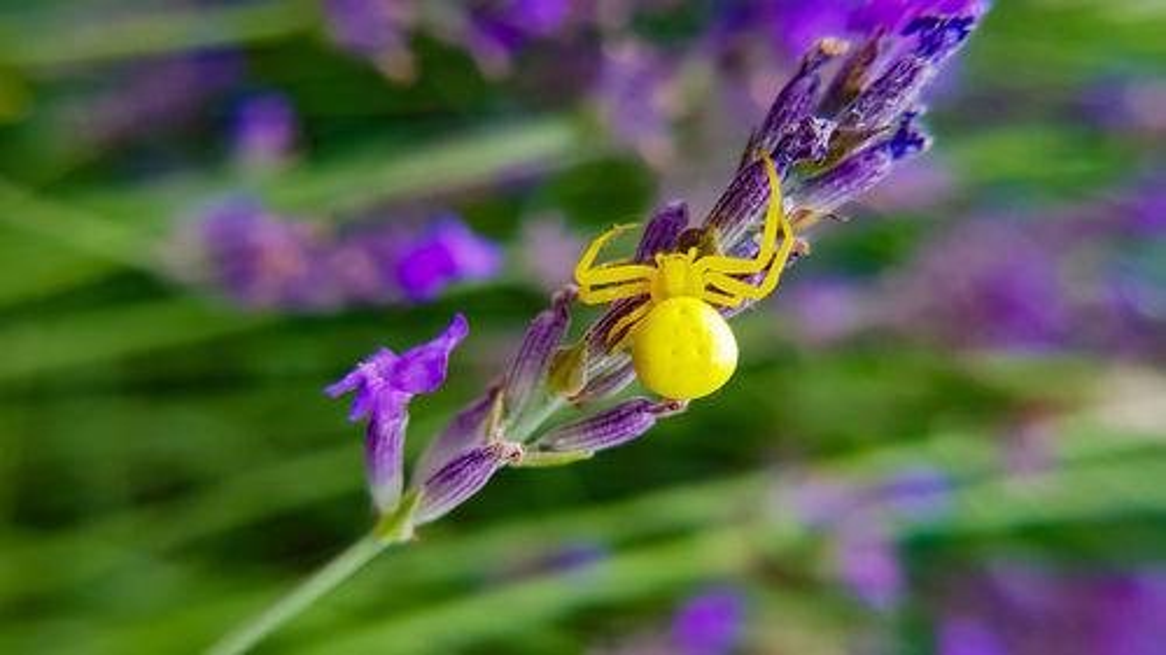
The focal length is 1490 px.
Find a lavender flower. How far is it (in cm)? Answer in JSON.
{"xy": [392, 402], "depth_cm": 6.6}
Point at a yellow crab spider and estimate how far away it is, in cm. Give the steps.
Location: (684, 306)
Opposite edges: (614, 350), (791, 229)
Size in the image = sqrt((791 - 614)^2 + (350 - 229)^2) = 214 px
Physical size: about 1.0 cm
Distance = focal length * physical size / size in the image = 1490 * 1.0 / 214 = 7.0 cm
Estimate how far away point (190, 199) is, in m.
0.111
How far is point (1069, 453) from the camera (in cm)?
12.6
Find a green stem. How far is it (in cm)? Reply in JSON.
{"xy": [304, 595], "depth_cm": 6.1}
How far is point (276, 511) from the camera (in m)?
0.120
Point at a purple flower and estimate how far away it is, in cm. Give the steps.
Location: (329, 259)
Opposite edges: (166, 252), (500, 264)
Size in the image = sqrt((500 - 166)^2 + (264 - 252)^2) = 334 px
Physical size: about 2.4 cm
Distance = focal length * physical size / size in the image = 1490 * 2.4 / 334 = 10.7 cm
